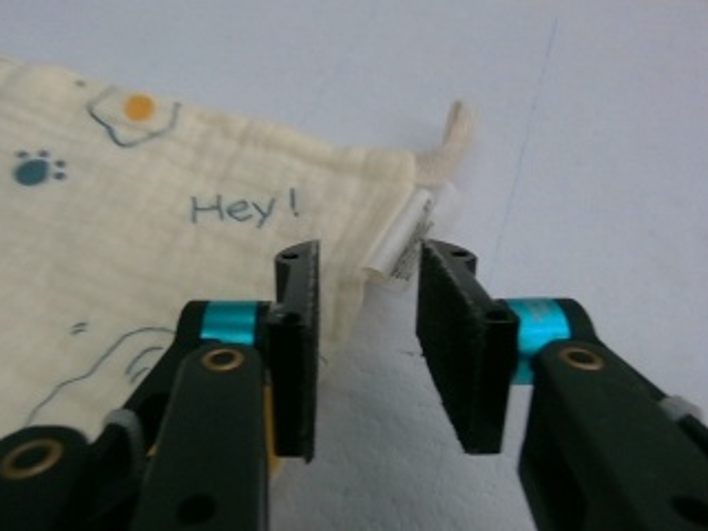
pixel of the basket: not found
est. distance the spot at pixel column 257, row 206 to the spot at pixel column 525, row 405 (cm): 9.1
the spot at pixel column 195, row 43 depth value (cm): 17.8
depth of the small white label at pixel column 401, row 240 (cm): 14.1
